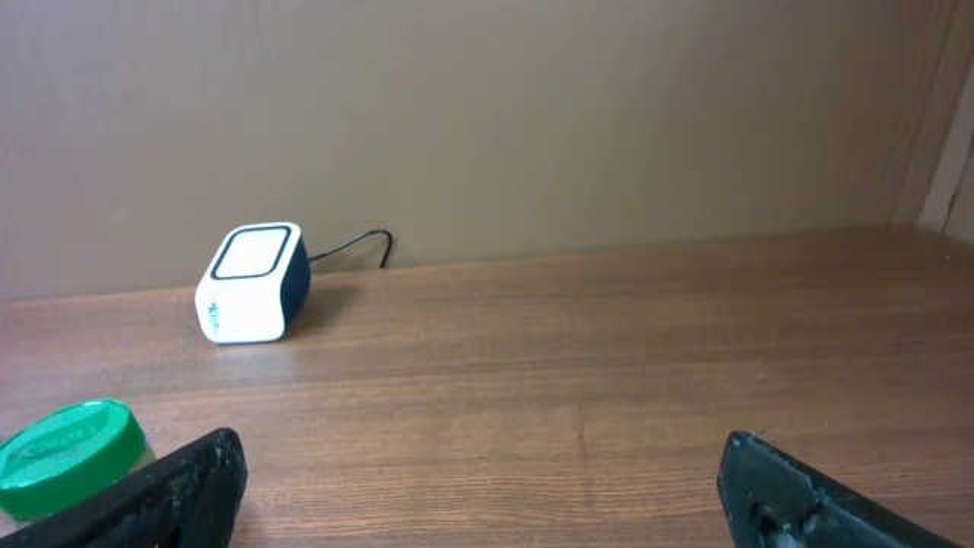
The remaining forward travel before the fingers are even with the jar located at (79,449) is 12.0 centimetres.
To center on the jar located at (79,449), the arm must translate left.
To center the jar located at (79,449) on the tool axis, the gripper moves 21.0 centimetres to the left and 11.9 centimetres down.
